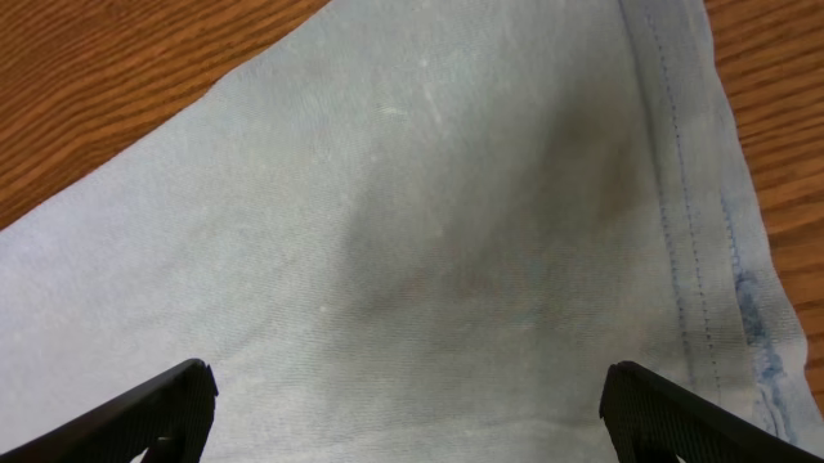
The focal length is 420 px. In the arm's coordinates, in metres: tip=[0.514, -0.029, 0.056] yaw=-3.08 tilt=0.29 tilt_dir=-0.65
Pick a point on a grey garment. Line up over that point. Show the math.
Grey garment: at (433, 223)
Where the gripper would land: (445, 288)
Gap right in the picture ≈ -0.005 m
Gap up in the picture ≈ 0.024 m
Picture right, in the arm's axes = (cos(yaw), sin(yaw)) = (cos(-3.08), sin(-3.08)) = (-0.998, -0.062)
Picture up, in the arm's axes = (-sin(yaw), cos(yaw)) = (0.062, -0.998)
Move = gap right * picture right + gap up * picture up = -0.005 * (-0.998, -0.062) + 0.024 * (0.062, -0.998) = (0.006, -0.024) m
Target = tip + move = (0.514, -0.029) + (0.006, -0.024) = (0.520, -0.053) m
Length of the move = sqrt(0.006^2 + (-0.024)^2) = 0.025 m
Lined up before the move (within 0.02 m)? 0.025 >= 0.02, so no
